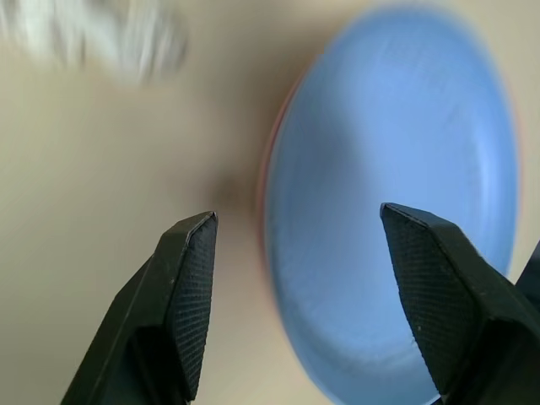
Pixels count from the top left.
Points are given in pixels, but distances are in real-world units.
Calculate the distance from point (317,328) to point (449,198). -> roughly 4.8 inches
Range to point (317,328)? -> roughly 6.1 inches
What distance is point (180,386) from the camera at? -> roughly 2.6 inches
